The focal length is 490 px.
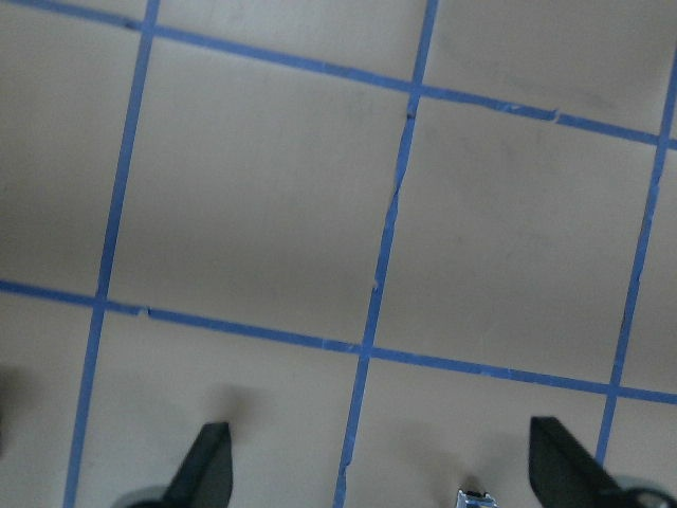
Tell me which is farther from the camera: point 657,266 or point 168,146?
point 657,266

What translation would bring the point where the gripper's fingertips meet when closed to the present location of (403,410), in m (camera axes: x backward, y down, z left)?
(-0.291, 0.085, -0.046)

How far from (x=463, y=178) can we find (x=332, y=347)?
0.195m

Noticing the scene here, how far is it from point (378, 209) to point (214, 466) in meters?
0.338

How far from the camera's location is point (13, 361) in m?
0.430

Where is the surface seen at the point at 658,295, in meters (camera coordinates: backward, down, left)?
(-0.462, 0.039, -0.300)

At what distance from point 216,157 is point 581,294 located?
356 mm

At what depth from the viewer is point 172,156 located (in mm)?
432

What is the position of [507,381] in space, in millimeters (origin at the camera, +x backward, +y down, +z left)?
(-456, 118, -154)

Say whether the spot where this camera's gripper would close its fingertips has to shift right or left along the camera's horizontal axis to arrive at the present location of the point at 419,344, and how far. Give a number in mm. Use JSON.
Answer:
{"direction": "right", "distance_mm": 60}

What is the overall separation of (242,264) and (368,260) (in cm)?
11.3

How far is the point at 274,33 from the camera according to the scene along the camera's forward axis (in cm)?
43.4

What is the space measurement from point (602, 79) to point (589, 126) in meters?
0.044

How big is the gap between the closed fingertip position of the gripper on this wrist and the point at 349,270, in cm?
28.8

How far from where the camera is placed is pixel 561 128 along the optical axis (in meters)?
0.451

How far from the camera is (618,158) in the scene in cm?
45.5

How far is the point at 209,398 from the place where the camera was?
44.1cm

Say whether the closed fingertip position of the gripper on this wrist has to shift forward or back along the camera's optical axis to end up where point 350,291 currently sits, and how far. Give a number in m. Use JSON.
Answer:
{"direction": "forward", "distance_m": 0.285}

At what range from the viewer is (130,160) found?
1.412 feet

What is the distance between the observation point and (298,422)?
0.447 metres

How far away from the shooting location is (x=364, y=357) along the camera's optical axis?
0.448 metres

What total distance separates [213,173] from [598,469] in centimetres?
38.4

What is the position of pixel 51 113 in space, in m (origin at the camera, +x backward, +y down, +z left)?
(-0.424, -0.121, 0.250)
